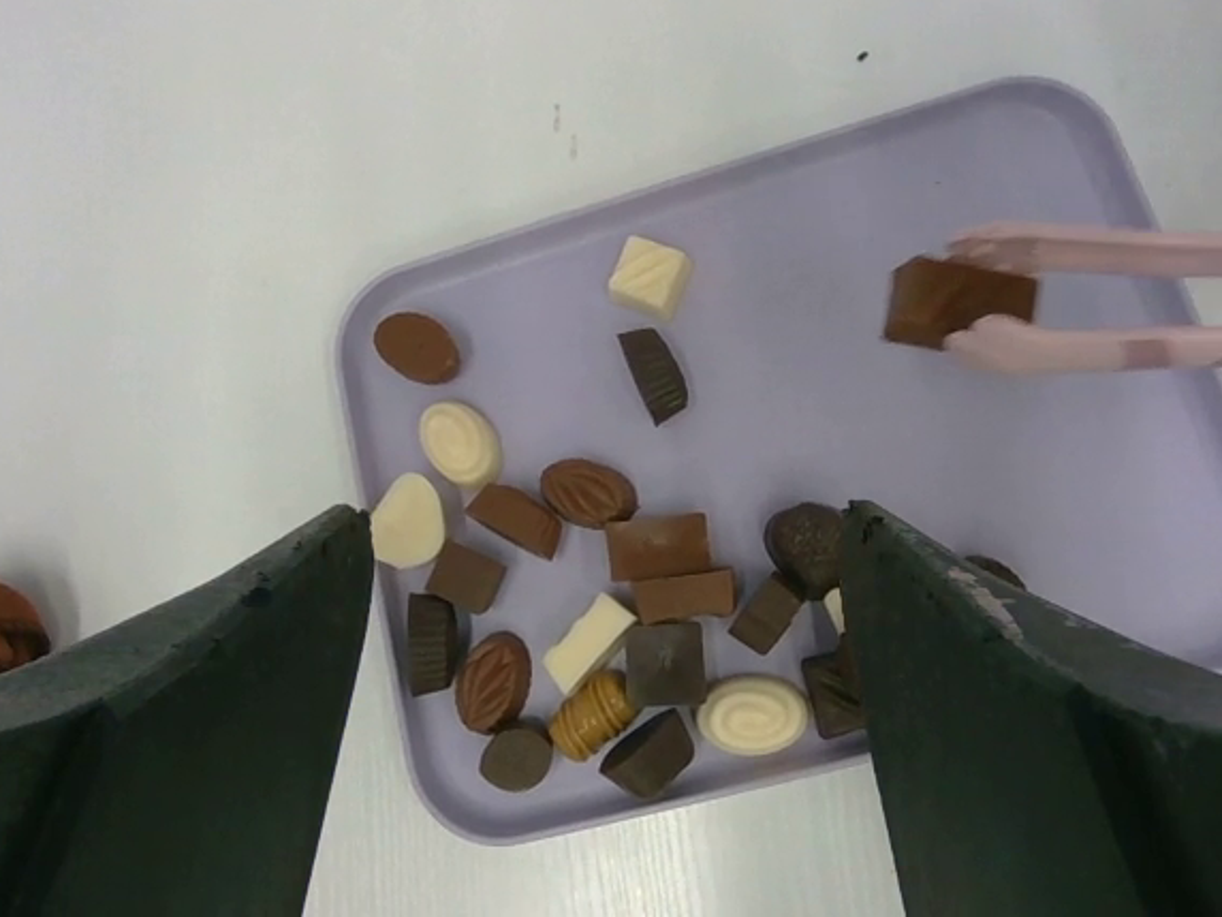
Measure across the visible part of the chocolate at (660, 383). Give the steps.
True size ≈ 3.5 cm
Endpoints: (640, 329), (672, 415)
Size in pixels = sqrt((672 - 640)^2 + (415 - 329)^2) = 92 px
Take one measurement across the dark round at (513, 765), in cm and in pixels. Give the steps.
True size ≈ 2.4 cm
Endpoints: (502, 787), (533, 726)
Size in pixels = sqrt((533 - 502)^2 + (787 - 726)^2) = 68 px
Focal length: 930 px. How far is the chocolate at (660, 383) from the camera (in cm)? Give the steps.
Distance from the camera = focal length * true size / size in pixels = 930 * 3.5 / 92 = 35.4 cm
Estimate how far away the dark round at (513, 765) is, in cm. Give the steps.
Distance from the camera = focal length * true size / size in pixels = 930 * 2.4 / 68 = 32.8 cm
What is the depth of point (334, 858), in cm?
33.6
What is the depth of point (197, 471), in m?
0.381
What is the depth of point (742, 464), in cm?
34.0
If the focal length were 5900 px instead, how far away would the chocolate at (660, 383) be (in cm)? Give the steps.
Distance from the camera = focal length * true size / size in pixels = 5900 * 3.5 / 92 = 224.5 cm
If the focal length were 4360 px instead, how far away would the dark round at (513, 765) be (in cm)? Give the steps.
Distance from the camera = focal length * true size / size in pixels = 4360 * 2.4 / 68 = 153.9 cm
